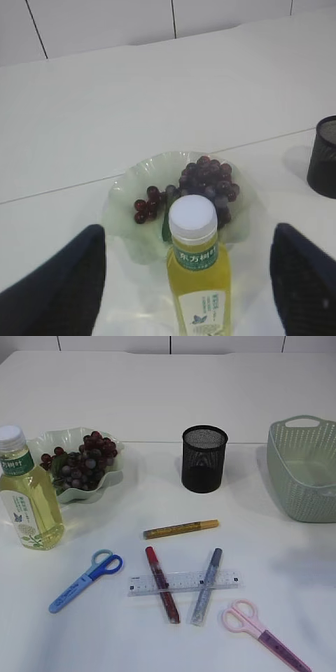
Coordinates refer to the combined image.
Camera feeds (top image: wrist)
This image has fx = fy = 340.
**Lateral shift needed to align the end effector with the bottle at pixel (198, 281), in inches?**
right: 0.5in

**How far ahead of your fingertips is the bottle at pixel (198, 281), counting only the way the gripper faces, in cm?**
14.8cm

